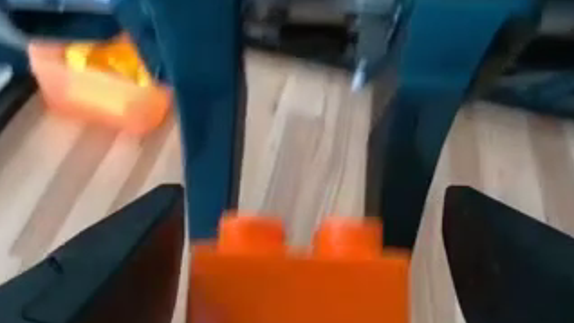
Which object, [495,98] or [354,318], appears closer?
[354,318]

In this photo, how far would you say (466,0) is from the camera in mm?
136

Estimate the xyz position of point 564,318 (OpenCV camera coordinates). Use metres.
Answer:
(0.034, 0.019, 0.073)

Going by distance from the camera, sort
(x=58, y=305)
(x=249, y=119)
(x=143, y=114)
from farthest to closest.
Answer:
(x=249, y=119)
(x=143, y=114)
(x=58, y=305)

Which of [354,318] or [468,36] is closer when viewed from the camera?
[354,318]

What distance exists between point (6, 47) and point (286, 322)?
52.5cm

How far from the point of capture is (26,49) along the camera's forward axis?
0.53 meters

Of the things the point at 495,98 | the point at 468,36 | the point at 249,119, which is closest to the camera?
the point at 468,36

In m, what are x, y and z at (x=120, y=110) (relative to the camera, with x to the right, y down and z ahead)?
(-0.150, -0.046, 0.521)

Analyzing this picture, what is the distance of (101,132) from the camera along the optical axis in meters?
0.53

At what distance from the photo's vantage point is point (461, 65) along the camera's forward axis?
0.14 m

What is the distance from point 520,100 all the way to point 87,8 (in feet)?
1.88

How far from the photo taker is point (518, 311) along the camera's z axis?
0.274 ft

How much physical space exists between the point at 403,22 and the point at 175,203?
74 mm

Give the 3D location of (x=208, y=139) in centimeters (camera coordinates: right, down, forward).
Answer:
(-1.8, -0.5, 13.4)

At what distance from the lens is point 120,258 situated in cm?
7.5

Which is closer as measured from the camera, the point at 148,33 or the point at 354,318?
the point at 354,318

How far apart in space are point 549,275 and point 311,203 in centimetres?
43.1

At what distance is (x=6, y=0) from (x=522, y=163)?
20.83 inches

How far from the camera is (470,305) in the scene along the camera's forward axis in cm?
9.7

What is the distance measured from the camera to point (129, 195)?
0.48 metres

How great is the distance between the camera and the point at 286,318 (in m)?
0.09

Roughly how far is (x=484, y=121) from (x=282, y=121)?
0.22m
